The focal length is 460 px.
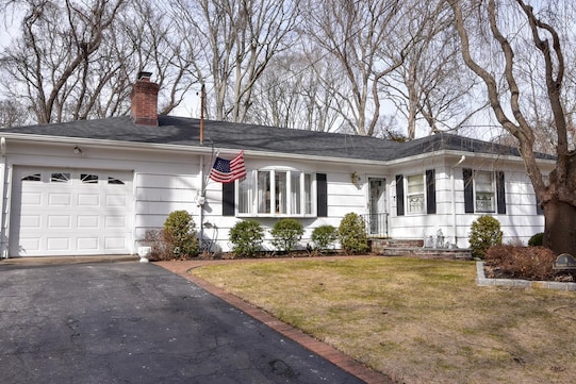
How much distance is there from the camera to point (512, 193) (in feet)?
45.3

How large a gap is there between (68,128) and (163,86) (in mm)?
15522

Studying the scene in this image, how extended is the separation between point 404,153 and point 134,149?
7725 millimetres

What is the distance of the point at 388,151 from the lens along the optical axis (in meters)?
15.2

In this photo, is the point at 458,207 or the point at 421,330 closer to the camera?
the point at 421,330

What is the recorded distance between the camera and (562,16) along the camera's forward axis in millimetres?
7559

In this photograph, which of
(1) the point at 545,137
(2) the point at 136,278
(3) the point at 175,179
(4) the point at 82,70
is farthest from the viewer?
(4) the point at 82,70

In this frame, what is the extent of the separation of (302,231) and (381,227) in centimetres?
307

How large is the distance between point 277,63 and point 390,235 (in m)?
14.2

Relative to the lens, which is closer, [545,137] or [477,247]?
[545,137]

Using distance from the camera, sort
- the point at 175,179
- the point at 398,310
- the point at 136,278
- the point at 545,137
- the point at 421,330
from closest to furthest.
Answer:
1. the point at 421,330
2. the point at 398,310
3. the point at 136,278
4. the point at 545,137
5. the point at 175,179

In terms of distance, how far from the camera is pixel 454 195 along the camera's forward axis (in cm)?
1238

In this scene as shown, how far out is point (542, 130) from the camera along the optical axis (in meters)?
9.46

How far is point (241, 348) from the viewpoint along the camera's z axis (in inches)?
164

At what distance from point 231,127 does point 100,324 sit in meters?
10.5

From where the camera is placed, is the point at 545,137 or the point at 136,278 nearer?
the point at 136,278

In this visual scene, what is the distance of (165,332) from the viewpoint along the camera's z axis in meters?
4.60

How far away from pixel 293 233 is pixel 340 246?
67.3 inches

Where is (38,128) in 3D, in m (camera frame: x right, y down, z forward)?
(-5.69, -1.46, 10.68)

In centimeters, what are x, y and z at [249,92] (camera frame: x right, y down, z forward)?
(-197, -515, 2383)

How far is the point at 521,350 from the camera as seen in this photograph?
13.6 feet

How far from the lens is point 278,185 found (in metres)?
12.5

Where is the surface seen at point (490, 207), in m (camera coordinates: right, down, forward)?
(5.82, 0.46, 13.26)
